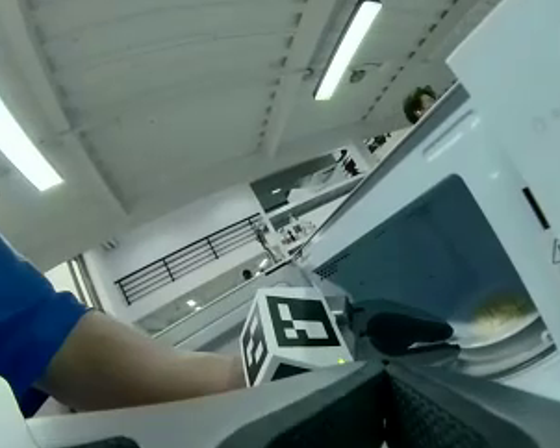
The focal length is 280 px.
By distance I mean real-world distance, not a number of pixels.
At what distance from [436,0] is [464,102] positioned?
3.29 metres

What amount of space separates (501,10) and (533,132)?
0.04 metres

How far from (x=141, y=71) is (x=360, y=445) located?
2.41 meters

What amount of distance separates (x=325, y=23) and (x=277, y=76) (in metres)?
0.80

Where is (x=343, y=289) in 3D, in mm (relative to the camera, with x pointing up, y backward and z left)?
(-92, -375, -85)

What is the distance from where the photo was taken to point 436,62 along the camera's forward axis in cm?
295.2

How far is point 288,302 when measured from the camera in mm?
227

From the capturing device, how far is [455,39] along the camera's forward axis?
2563mm

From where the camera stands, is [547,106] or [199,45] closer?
[547,106]

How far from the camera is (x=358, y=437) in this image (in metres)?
0.08

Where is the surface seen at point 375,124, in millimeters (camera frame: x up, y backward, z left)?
(1543, -3966, -1383)

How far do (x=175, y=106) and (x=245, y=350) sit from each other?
260.1 cm

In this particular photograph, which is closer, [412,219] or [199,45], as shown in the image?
[412,219]

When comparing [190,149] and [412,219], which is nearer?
[412,219]

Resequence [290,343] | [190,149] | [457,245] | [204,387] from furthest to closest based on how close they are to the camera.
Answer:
[190,149] > [457,245] > [204,387] > [290,343]

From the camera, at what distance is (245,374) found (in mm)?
219

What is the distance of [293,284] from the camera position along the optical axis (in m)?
0.37

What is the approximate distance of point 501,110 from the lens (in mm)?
63

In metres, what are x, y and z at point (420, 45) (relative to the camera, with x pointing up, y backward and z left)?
(2.234, -2.758, -1.539)

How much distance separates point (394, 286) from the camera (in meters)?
0.40

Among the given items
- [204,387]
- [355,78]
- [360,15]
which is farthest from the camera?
[355,78]

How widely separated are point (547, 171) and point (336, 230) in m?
0.21

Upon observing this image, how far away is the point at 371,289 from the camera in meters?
0.39
